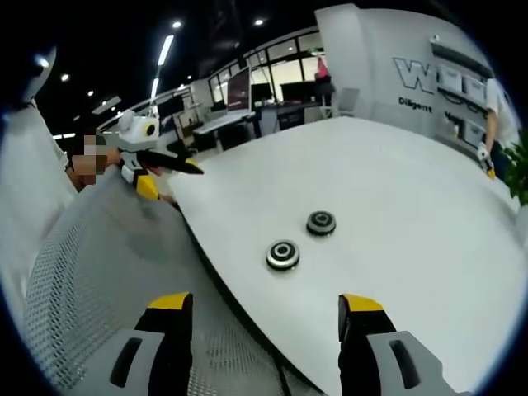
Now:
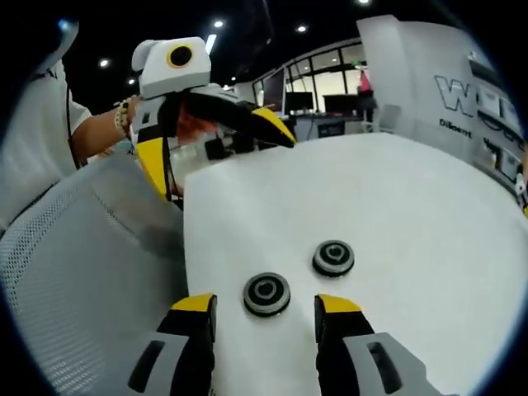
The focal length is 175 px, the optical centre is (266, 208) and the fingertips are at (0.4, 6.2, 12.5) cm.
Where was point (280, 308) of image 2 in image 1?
[294, 262]
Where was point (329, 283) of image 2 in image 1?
[321, 241]
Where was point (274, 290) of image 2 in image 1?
[288, 250]
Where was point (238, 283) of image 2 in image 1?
[258, 251]
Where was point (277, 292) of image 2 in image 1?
[291, 251]
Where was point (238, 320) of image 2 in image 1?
[265, 278]
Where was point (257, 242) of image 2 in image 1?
[260, 222]
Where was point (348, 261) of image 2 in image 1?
[332, 223]
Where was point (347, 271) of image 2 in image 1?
[332, 231]
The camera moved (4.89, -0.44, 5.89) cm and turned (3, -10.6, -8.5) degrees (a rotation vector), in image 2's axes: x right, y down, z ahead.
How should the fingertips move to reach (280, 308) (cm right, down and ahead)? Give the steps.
Same point in image 1: (294, 262)
Lens distortion: large, but it has little effect on this depth
With the camera's turn undone = (294, 262) rotated by (-3, 10.6, 8.5) degrees = (320, 281)
Shift in x = 320 - 280 = 40 px
Pixels from centre = 320 - 266 = 54 px
Depth = (focal length * move right - pixels from centre * move ahead) / shift = (175 * 4.89 - 54 * 5.89) / 40 = (855.75 - 318.06) / 40 = 537.69 / 40 = 13.4 cm
Right of the camera: about 1.2 cm
Down from the camera: about 8.7 cm
Offset = (right, down, depth) - fingertips = (1.2, 8.7, 13.4) - (0.4, 6.2, 12.5) = (0.8, 2.5, 0.9) cm
Between the fingers? no
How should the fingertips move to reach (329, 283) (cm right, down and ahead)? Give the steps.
Same point in image 1: (321, 241)
Lens distortion: too large to triangulate
Depth: about 15.6 cm
Right of the camera: about 6.4 cm
Down from the camera: about 7.5 cm
Offset = (right, down, depth) - fingertips = (6.4, 7.5, 15.6) - (0.4, 6.2, 12.5) = (6.0, 1.3, 3.1) cm
Between the fingers? no
